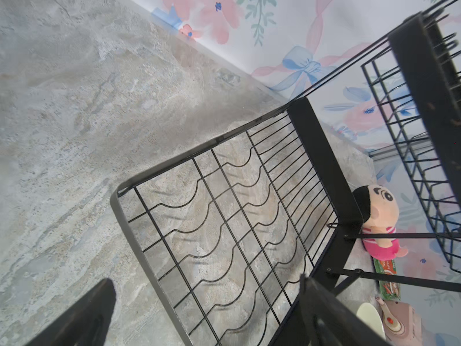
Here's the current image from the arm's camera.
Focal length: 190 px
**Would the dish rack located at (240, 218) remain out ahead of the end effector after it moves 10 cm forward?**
Yes.

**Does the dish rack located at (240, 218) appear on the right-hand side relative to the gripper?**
Yes.

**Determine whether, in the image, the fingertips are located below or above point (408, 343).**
Above.

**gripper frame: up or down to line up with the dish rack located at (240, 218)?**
Down.

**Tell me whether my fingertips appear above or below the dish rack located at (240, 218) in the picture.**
Below.

